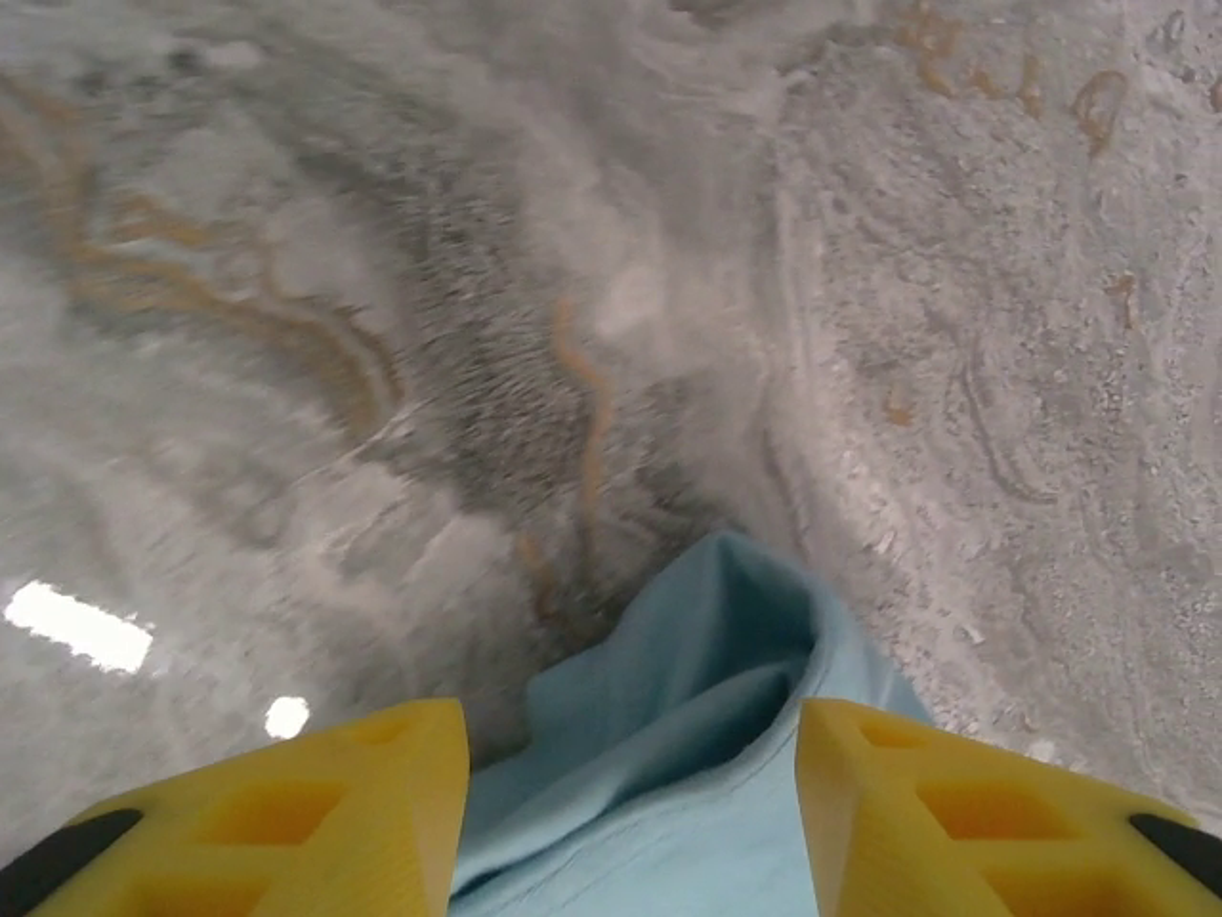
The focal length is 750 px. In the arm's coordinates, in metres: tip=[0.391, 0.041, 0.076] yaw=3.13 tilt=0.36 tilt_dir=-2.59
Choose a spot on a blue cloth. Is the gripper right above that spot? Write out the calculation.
Blue cloth: at (646, 803)
Where the gripper would land: (538, 563)
Offset right in the image ≈ 0.007 m
Offset up in the image ≈ -0.025 m
Image right, in the arm's axes = (cos(yaw), sin(yaw)) = (cos(3.13), sin(3.13)) = (-1.000, 0.012)
Image up, in the arm's axes = (-sin(yaw), cos(yaw)) = (-0.012, -1.000)
Move = offset right × image right + offset up × image up = 0.007 × (-1.000, 0.012) + (-0.025) × (-0.012, -1.000) = (-0.007, 0.025) m
New position = tip + move = (0.391, 0.041) + (-0.007, 0.025) = (0.384, 0.066) m
Length of the move = √((-0.007)² + 0.025²) = 0.026 m
Lined up (within 0.02 m)? 0.026 ≥ 0.02, so no
